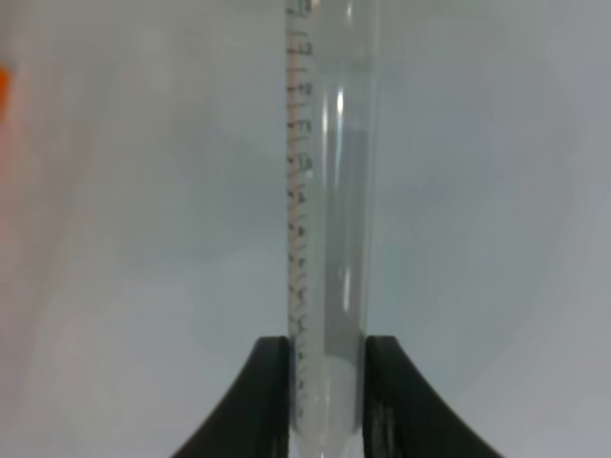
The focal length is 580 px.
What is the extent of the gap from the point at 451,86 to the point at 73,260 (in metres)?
0.197

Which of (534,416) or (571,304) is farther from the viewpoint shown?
(571,304)

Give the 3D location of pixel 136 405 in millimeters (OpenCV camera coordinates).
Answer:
(-26, 27, 90)

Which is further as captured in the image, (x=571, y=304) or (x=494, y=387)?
(x=571, y=304)

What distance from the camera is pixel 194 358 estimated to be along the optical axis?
0.272m

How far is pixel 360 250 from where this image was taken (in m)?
0.276

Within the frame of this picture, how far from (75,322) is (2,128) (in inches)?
3.87

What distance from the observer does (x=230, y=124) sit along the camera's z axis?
0.279m

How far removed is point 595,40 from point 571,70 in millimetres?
19

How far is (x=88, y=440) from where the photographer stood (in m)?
0.081

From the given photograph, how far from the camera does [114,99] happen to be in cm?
27.8

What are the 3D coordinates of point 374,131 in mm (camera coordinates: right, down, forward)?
(32, -47, 280)

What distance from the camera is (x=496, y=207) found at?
10.95 inches

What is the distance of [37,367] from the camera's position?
0.270 m

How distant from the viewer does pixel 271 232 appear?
27.6 centimetres

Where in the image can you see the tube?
[328,219]

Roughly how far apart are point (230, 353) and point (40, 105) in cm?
14.7
